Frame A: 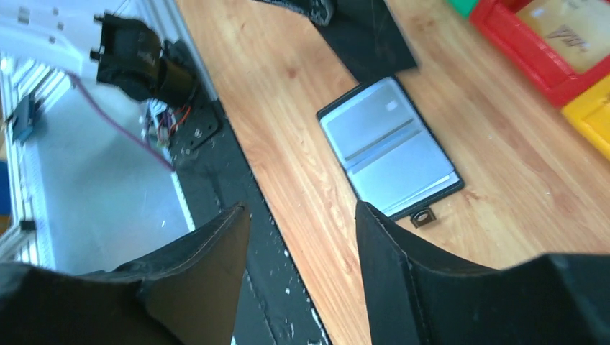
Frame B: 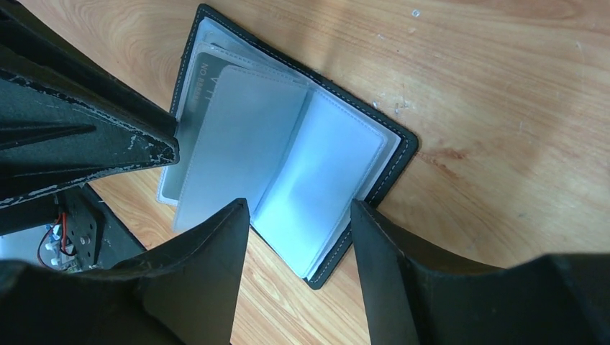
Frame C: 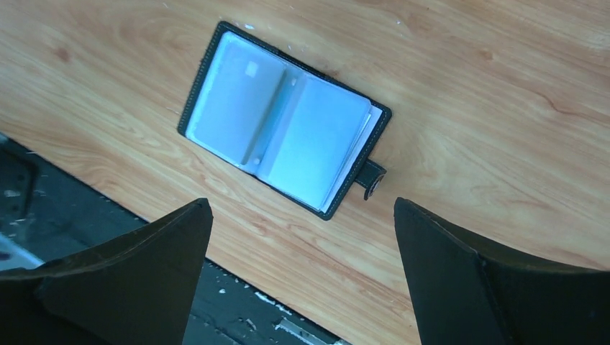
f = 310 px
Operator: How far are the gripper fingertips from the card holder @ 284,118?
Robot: roughly 11.3 cm
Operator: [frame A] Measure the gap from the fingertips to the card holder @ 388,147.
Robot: roughly 21.3 cm
